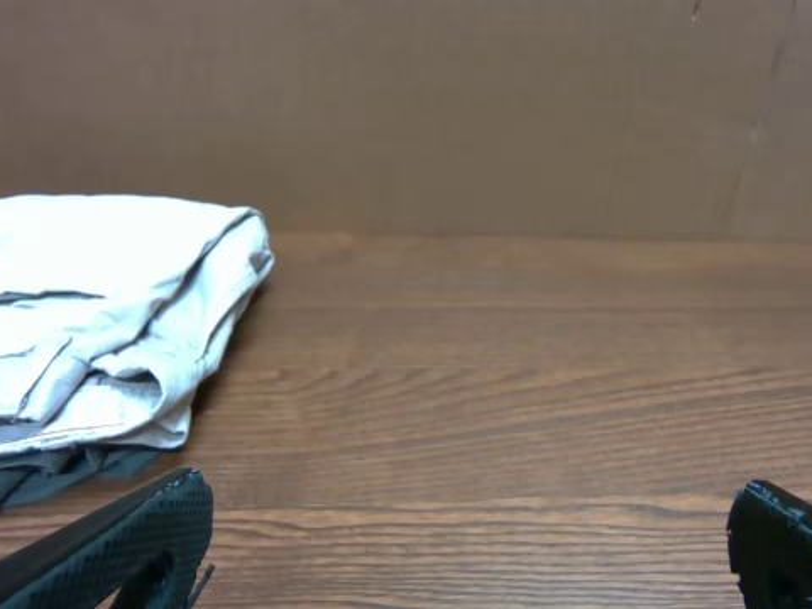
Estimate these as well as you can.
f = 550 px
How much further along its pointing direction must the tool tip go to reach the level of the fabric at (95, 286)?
Something like 250 millimeters.
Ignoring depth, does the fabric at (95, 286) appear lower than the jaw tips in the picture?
No.
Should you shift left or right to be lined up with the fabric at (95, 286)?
That's left.
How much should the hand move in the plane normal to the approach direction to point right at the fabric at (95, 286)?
You'd move 245 millimeters left and 72 millimeters down.
